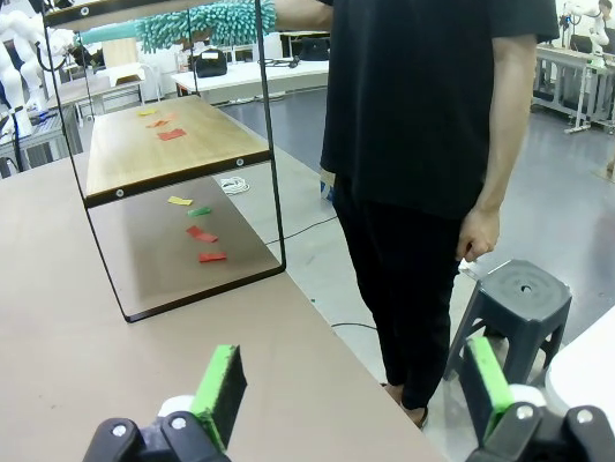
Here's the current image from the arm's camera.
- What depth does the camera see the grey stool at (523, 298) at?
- 1.039 m.
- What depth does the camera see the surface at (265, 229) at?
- 2.365 m.
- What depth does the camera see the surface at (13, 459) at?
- 0.281 m.
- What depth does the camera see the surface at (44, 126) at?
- 2.081 m.
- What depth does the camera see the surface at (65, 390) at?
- 0.362 m.
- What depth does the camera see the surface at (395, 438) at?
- 0.311 m.
